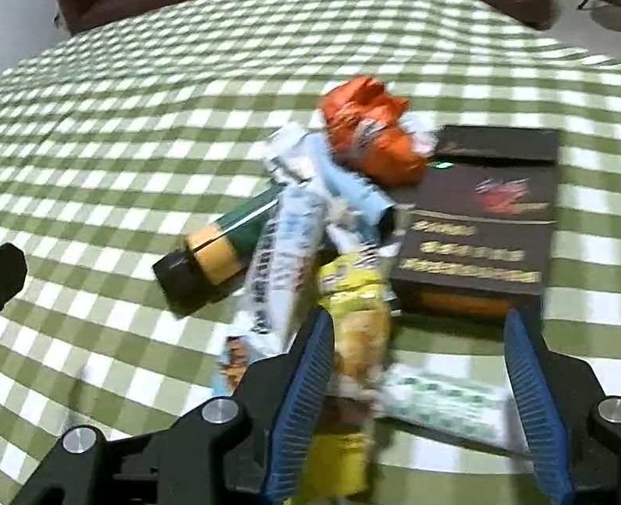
**Question:** distance from camera to the spot at <579, 443>? A rough figure will do.
**Answer:** 66 millimeters

**Question:** distance from camera to the spot at <215, 302>? A rough figure will do.
**Answer:** 207 millimeters

**Question:** distance from camera to the spot at <129, 469>? A rough figure will do.
**Answer:** 75 millimeters

**Question:** distance from camera to the spot at <145, 246>? A rough figure will do.
**Answer:** 241 millimeters

**Question:** distance from camera to the spot at <120, 302>? A rough figure will do.
**Answer:** 219 millimeters

**Question:** distance from camera to the spot at <181, 60>? A rough figure will do.
**Answer:** 418 millimeters

